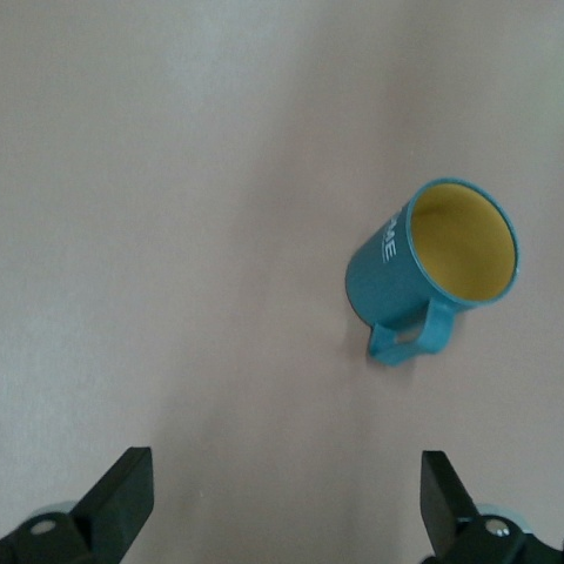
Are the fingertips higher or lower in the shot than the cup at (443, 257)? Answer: Lower.
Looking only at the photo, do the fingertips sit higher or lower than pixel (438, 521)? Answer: Higher.
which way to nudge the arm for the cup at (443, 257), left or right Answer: Right.
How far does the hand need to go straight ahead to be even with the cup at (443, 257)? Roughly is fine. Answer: 16 centimeters.
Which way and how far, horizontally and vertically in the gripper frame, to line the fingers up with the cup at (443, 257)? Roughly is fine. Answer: Right: 10 centimeters, then up: 7 centimeters.
